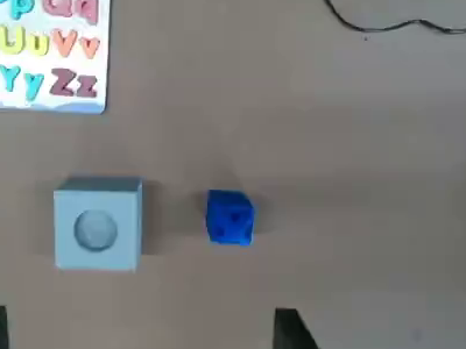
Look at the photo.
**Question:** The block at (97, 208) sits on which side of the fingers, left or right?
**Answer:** left

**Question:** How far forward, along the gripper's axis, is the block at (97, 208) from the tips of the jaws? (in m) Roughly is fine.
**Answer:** roughly 0.33 meters

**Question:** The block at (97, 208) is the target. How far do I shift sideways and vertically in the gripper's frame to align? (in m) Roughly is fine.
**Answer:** left by 0.07 meters, down by 0.04 meters

